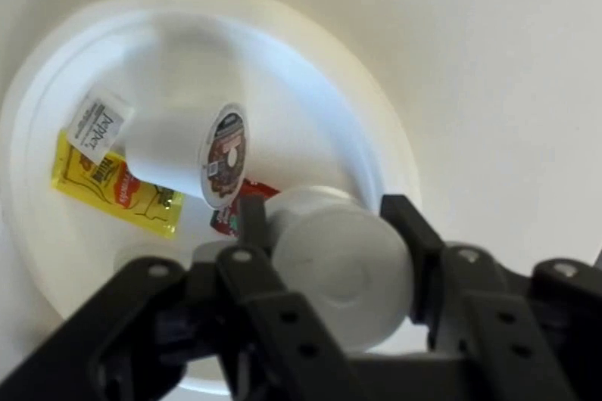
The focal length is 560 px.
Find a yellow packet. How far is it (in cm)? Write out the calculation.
Position in the image: (117, 186)
Endpoints: (55, 158), (179, 212)
Span in pixels = √((179 − 55)² + (212 − 158)²) = 135 px
True span ≈ 7.7 cm
Distance = focal length × true span ÷ span in pixels = 560 × 7.7 ÷ 135 = 31.9 cm
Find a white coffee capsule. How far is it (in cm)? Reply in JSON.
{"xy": [344, 274], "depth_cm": 14.1}
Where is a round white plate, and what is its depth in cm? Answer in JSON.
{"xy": [291, 73], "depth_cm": 25.5}
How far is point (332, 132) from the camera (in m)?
0.26
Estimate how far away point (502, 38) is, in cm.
23.0
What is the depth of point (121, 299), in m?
0.11
